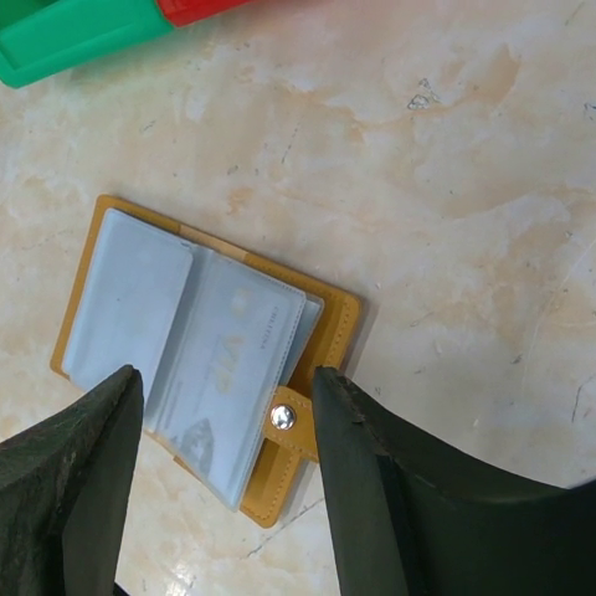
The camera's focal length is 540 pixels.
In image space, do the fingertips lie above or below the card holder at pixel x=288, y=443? above
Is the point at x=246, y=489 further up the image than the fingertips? no
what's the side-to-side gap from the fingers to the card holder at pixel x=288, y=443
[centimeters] right 2.1 centimeters
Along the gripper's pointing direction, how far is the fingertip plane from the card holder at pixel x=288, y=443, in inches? 0.4 inches
